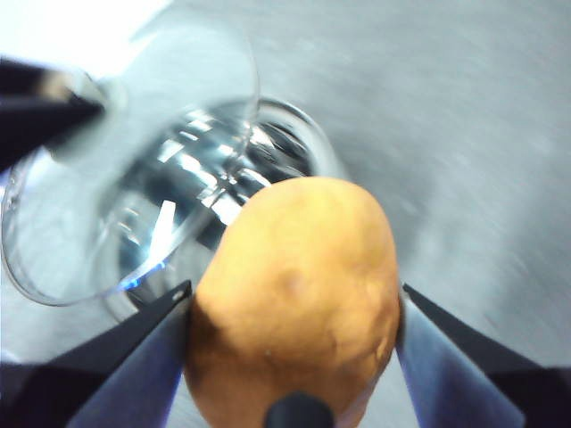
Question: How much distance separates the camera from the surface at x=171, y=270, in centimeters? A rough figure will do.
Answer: approx. 44 cm

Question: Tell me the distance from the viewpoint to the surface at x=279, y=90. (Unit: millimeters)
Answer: approx. 597 mm

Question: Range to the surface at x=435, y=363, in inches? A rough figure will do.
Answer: approx. 4 in

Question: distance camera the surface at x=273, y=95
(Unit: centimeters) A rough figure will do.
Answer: approx. 60 cm

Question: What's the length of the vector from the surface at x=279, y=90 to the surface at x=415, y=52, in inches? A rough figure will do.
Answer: approx. 8 in

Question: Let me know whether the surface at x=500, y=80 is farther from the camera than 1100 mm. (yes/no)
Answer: no

